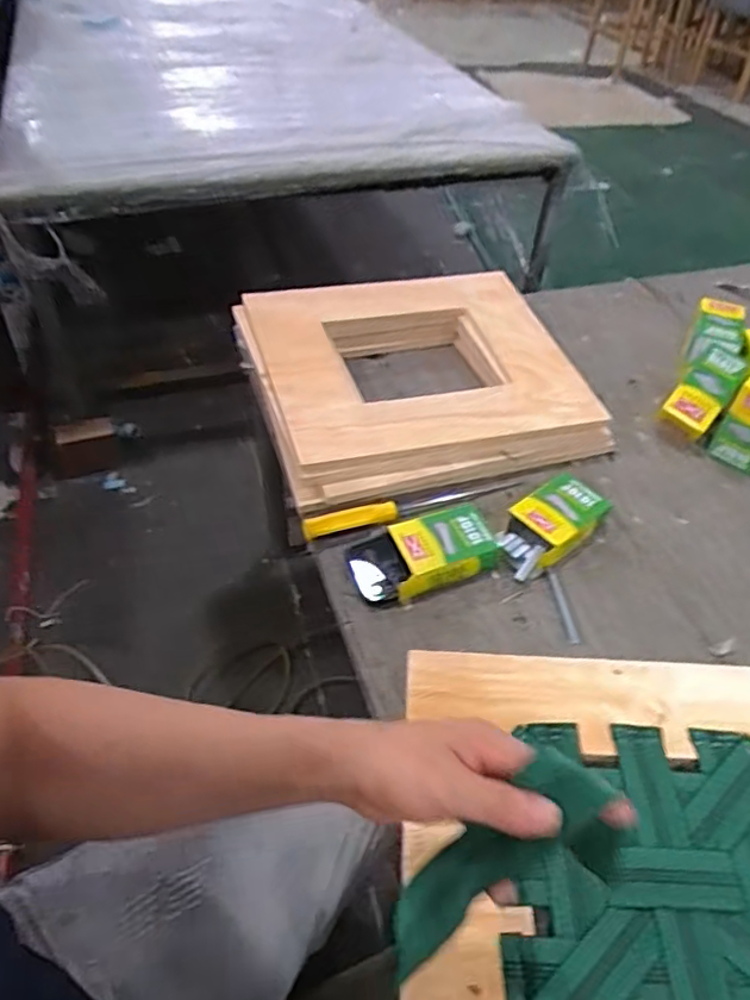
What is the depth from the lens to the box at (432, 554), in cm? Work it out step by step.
Edge pixels: (354, 582), (491, 531)
Physical span across the view ≈ 16.7 cm
Span in pixels = √((491 − 354)² + (582 − 531)²) = 146 px
Focal length ≈ 680 px
Depth = focal length × physical span ÷ span in pixels = 680 × 16.7 ÷ 146 = 77.8 cm
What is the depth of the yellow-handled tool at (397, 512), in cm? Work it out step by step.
Edge pixels: (302, 530), (514, 483)
Physical span across the view ≈ 26.6 cm
Span in pixels = √((514 − 302)² + (530 − 483)²) = 217 px
Depth = focal length × physical span ÷ span in pixels = 680 × 26.6 ÷ 217 = 83.4 cm
